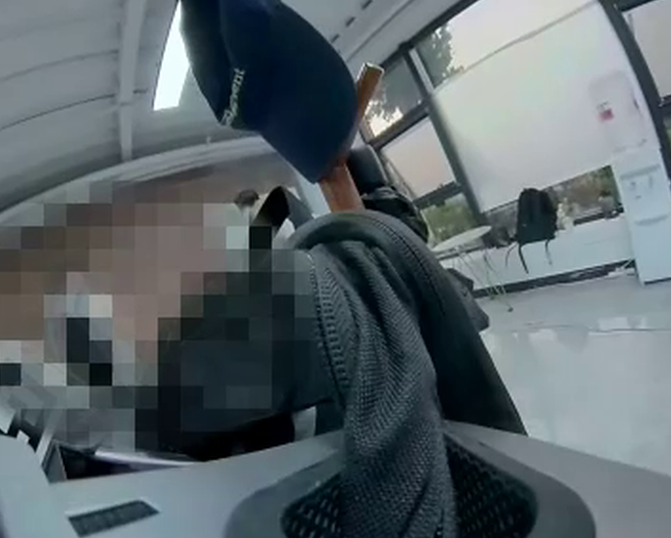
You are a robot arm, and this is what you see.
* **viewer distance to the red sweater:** not visible
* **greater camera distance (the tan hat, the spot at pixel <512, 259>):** not in this picture
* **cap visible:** yes
